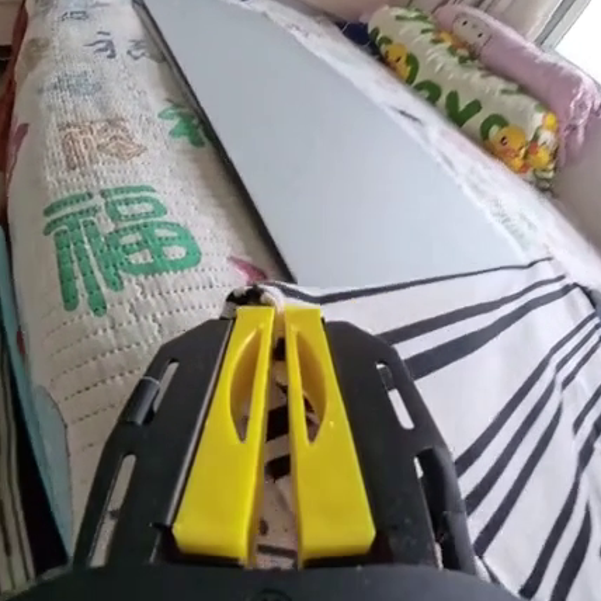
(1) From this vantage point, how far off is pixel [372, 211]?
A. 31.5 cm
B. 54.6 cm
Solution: B
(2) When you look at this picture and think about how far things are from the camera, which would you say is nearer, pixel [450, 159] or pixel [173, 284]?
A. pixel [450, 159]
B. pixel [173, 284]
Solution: B
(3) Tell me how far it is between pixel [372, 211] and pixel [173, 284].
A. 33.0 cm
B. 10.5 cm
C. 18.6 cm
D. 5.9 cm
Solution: A
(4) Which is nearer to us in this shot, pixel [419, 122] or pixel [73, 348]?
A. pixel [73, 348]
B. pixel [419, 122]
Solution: A
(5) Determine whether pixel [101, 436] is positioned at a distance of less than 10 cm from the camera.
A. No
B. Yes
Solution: A
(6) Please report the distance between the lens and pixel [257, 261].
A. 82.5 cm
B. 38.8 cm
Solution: B
